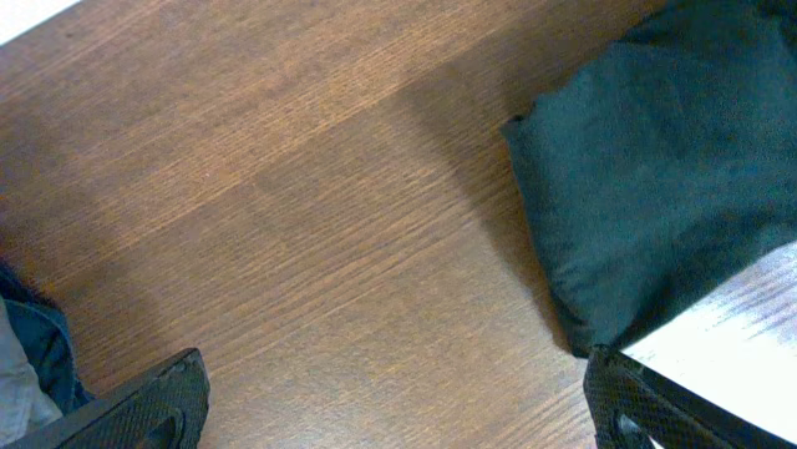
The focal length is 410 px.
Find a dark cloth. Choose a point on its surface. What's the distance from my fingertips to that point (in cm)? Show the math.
Where the fingertips would meet: pixel (395, 368), depth ≈ 9.5 cm
Dark cloth: pixel (654, 150), depth ≈ 24.9 cm
Ahead = object depth - fingertip depth = 24.9 - 9.5 = 15.4 cm
Right of the fingertips ≈ 15.9 cm
Down from the fingertips ≈ -8.0 cm
Total distance = √(ahead² + right² + down²) = √(15.4² + 15.9² + (-8.0)²) = 23.5 cm
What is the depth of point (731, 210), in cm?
25.9
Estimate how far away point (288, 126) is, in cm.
26.3
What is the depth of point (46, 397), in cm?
21.3
